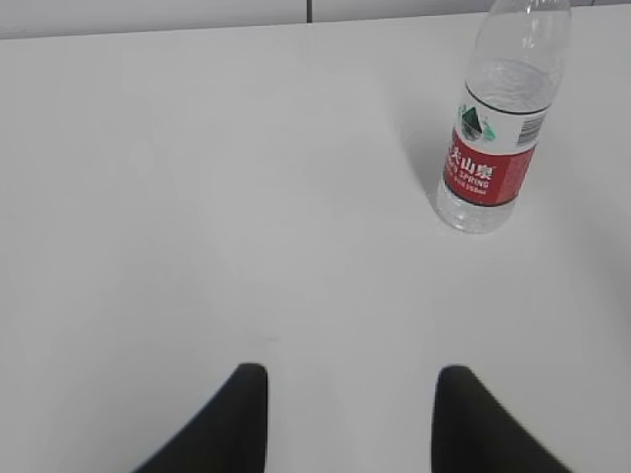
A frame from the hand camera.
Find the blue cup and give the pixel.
I don't see any blue cup in this image.

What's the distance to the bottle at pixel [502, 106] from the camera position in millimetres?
It's about 388 millimetres away.

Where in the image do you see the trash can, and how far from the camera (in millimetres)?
I can't find the trash can in this picture.

